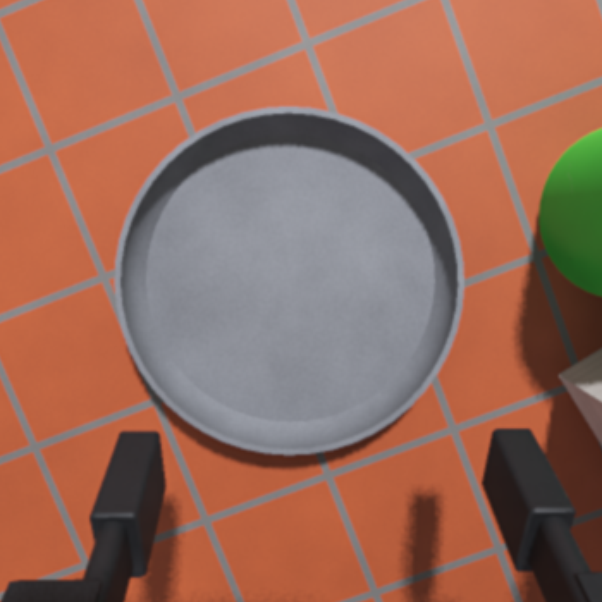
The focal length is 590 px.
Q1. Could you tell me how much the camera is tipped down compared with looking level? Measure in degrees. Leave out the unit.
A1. 82

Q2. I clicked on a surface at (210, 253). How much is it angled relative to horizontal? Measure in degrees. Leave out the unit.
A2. 0

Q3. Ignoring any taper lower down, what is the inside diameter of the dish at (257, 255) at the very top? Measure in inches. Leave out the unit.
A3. 4

